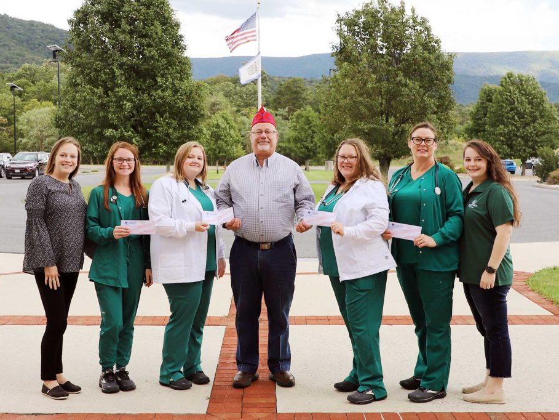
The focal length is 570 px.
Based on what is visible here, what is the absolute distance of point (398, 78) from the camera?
26.2 metres

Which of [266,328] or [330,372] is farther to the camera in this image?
[266,328]

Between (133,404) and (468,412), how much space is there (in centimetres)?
229

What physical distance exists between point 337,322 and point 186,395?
2.23 meters

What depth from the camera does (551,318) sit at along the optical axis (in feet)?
20.0

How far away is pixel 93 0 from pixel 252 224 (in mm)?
23927

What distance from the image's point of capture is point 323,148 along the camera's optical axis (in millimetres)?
43602

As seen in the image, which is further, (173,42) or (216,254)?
(173,42)

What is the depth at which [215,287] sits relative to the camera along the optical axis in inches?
299

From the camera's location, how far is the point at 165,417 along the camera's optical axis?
378cm

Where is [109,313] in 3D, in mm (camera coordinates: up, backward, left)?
(-761, -4219, 1259)

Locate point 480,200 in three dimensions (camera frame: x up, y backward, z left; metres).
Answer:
(0.07, -4.07, -1.42)

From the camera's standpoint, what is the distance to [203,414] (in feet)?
12.5

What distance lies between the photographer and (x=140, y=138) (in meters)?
24.4

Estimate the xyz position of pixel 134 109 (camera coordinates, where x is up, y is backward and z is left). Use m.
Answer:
(4.27, -24.42, 6.20)

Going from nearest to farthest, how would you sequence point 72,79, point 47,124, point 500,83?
point 72,79 < point 500,83 < point 47,124

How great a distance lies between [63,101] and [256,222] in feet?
76.0

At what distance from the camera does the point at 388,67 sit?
27039 mm

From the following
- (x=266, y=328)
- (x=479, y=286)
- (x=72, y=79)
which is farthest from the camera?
(x=72, y=79)

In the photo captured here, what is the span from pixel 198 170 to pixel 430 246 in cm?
181

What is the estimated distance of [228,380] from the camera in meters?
4.48

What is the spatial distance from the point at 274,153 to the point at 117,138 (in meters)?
21.1

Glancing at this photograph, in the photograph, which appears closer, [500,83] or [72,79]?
[72,79]
